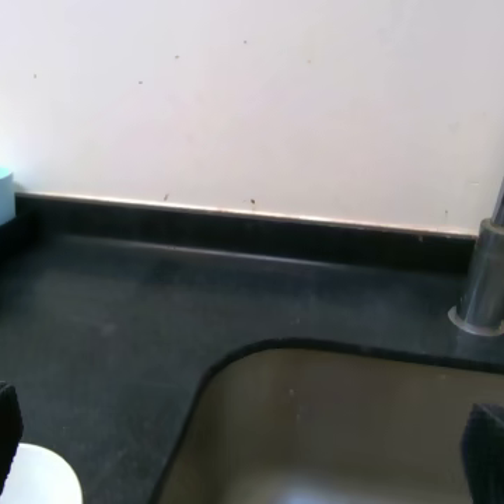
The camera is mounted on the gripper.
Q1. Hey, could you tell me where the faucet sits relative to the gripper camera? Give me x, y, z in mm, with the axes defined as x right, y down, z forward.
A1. (216, 14, 377)

